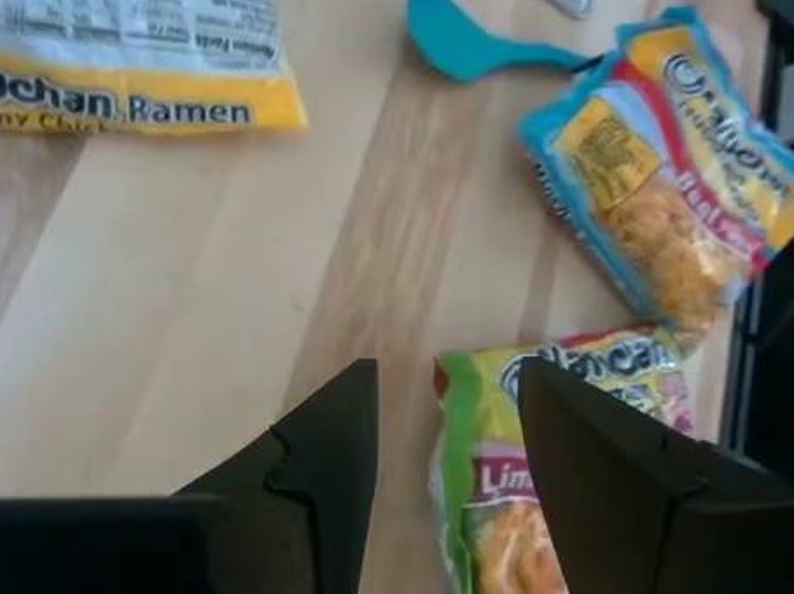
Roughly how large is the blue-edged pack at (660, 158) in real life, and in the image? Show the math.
Physical size: about 11.9 cm
Endpoints: (593, 70), (752, 278)
Apparent size = sqrt((752 - 593)^2 + (278 - 70)^2) = 262 px
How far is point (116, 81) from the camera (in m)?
0.161
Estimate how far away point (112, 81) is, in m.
0.160
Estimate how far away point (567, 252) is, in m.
0.264
